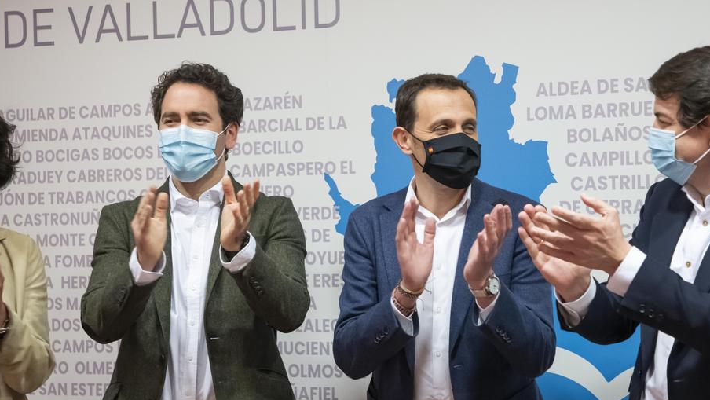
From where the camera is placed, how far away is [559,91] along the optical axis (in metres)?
3.62

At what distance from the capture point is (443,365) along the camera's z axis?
277 centimetres

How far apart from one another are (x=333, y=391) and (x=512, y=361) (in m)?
1.38

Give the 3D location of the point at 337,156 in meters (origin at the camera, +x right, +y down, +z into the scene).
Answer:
(-0.08, -0.19, 3.83)

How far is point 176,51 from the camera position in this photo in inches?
159

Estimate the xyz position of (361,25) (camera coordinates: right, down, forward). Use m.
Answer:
(0.03, -0.77, 3.81)

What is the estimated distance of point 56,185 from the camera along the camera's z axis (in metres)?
4.18

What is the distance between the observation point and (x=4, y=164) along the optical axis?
323 cm

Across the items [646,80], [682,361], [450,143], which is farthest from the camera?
[646,80]

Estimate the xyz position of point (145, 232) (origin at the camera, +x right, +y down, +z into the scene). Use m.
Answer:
(-0.65, 0.10, 2.72)

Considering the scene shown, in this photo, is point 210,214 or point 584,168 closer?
point 210,214

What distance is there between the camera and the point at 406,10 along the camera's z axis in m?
3.76

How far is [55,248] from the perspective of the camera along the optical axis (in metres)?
4.17

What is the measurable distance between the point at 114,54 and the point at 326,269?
1.44 metres

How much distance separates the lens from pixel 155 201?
10.0ft

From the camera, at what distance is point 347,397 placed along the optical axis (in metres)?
3.83

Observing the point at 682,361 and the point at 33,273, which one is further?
the point at 33,273

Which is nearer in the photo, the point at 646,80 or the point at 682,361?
the point at 682,361

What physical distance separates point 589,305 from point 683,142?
562mm

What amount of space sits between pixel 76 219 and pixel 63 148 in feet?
1.15

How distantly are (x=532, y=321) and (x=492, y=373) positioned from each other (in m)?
0.23

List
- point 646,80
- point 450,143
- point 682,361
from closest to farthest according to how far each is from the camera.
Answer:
point 682,361
point 450,143
point 646,80

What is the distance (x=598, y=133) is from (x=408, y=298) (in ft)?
4.59
